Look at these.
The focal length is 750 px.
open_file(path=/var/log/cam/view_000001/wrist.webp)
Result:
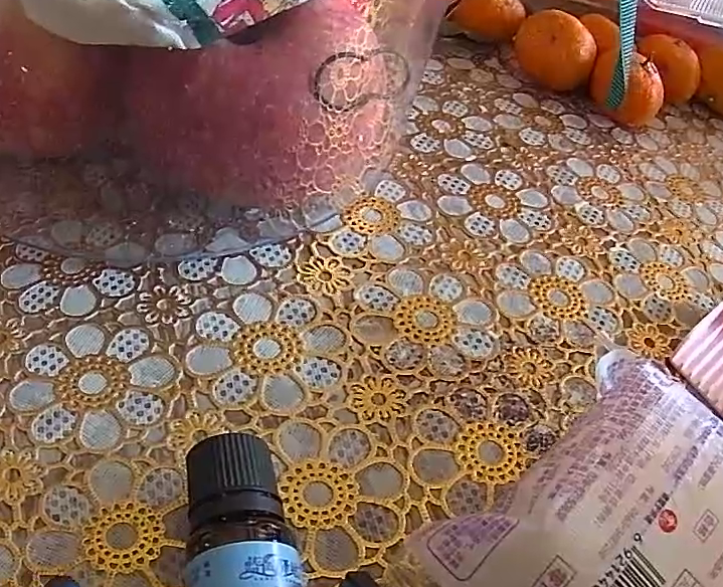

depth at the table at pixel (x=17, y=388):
18.6 centimetres
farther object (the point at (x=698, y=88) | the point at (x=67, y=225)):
The point at (x=698, y=88)
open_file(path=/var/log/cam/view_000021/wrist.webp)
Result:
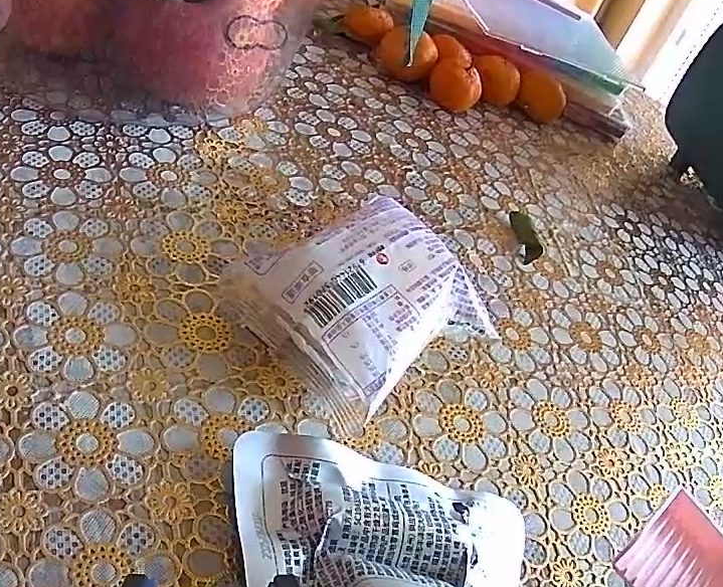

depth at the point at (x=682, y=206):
53.4 centimetres
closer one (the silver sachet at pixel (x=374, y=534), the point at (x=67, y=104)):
The silver sachet at pixel (x=374, y=534)
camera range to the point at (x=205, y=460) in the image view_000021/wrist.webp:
24.4 centimetres
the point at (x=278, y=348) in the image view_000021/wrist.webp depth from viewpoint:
27.1 centimetres
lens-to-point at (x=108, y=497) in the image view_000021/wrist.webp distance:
22.1 centimetres
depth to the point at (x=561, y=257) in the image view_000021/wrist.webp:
41.2 centimetres
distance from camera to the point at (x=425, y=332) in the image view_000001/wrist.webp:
22.2 centimetres
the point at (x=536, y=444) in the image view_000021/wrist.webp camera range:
30.9 centimetres
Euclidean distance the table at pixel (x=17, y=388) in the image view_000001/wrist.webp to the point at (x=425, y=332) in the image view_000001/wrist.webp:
11.7 centimetres
